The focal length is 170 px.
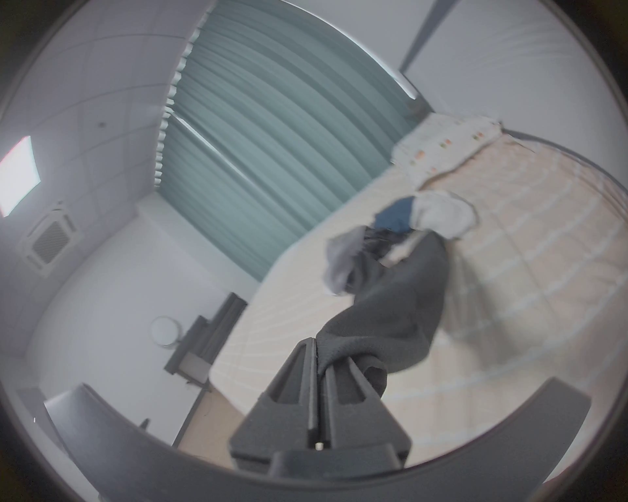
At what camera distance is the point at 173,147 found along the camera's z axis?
1.72m

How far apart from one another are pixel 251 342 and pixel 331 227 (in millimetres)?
909

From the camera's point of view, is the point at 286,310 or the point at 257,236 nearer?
the point at 286,310

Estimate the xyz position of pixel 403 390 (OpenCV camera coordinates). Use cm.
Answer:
(15.0, 23.3, 21.3)

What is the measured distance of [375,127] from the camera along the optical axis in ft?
3.87

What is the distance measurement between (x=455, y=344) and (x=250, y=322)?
1.19 metres

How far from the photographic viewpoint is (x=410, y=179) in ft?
1.96

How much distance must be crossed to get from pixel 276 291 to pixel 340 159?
1261mm

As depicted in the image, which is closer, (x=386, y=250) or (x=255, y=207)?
(x=386, y=250)

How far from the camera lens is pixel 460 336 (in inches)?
8.00

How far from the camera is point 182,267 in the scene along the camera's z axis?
257.3 cm

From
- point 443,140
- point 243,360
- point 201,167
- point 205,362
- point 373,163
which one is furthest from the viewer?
point 205,362

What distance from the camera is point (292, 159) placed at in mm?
1544

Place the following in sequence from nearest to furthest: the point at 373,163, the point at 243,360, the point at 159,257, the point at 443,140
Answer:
the point at 443,140 < the point at 243,360 < the point at 373,163 < the point at 159,257

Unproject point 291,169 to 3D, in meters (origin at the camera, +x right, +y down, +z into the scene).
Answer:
(-0.221, -0.833, 1.614)

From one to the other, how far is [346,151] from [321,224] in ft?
2.32

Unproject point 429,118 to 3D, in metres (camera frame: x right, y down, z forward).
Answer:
(0.697, -0.795, 0.723)

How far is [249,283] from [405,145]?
10.091ft

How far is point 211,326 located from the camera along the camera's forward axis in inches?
88.21

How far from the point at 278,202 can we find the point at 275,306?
131.0 cm

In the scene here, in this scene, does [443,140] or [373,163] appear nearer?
[443,140]

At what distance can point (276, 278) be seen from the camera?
140.2cm

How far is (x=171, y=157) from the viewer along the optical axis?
1.83 m
